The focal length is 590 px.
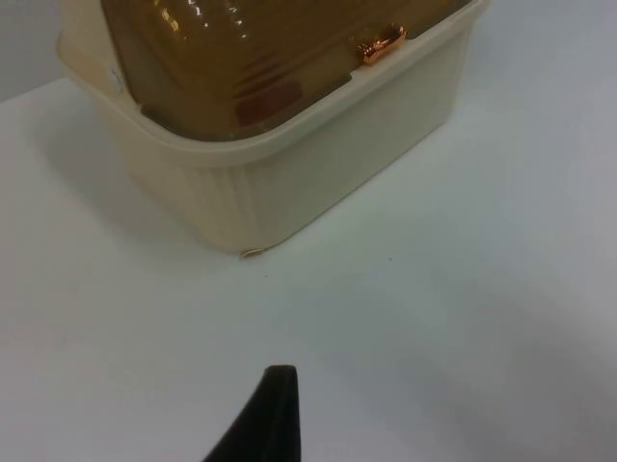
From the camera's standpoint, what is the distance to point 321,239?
50.2 cm

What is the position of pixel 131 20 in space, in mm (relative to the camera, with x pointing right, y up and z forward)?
(-116, 142, 384)

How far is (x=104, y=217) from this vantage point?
0.538m

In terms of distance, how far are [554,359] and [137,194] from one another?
0.382 meters

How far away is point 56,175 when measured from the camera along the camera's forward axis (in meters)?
0.580

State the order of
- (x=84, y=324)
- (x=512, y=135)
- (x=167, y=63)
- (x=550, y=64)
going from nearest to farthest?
1. (x=167, y=63)
2. (x=84, y=324)
3. (x=512, y=135)
4. (x=550, y=64)

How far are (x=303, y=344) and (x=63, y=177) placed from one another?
306mm

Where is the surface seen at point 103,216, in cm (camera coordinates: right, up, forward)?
(-18.9, 2.3, 53.9)

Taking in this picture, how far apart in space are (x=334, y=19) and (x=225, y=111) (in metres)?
0.102

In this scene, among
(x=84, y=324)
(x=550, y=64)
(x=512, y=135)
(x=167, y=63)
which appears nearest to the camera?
(x=167, y=63)

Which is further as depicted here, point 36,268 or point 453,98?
point 453,98

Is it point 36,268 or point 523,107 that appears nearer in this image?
point 36,268

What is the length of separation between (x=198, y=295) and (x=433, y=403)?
7.84 inches

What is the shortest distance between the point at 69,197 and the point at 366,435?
1.165 feet

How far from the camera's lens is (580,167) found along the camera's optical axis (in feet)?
1.746

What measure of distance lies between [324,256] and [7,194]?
0.315m

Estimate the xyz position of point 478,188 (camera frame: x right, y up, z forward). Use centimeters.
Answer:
(14.8, 4.7, 52.6)

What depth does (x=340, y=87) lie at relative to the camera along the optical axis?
1.414ft

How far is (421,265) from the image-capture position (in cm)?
47.6

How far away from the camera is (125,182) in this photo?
566mm

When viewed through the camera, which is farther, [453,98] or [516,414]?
[453,98]

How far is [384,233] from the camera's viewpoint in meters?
0.501

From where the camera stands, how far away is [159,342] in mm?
449
